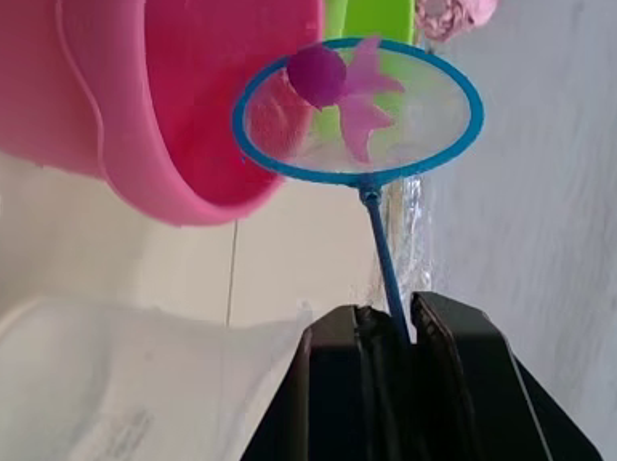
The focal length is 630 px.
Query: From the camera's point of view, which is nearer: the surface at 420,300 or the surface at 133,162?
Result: surface at 420,300
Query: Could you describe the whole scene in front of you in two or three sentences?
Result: My black gripper is holding the handle of a small net, with a purple round item and a pink pointed item seen against its mesh. A pink container and a lime green one are near the top of the view. Some clear plastic and a pale surface fill much of the rest.
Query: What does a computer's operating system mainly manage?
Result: Its hardware and running programs
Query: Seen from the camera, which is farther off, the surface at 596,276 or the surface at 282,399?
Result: surface at 596,276
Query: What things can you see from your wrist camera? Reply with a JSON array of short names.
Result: ["net", "purple round item", "pink pointed item", "pink container", "lime green container", "clear plastic", "black gripper"]
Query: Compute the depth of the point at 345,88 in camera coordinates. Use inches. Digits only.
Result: 7.4
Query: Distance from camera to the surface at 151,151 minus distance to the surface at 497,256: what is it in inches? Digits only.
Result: -21.0
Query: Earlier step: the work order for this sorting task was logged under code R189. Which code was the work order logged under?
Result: The work order was logged under code R189.
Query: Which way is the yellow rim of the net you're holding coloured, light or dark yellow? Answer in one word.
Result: Blue
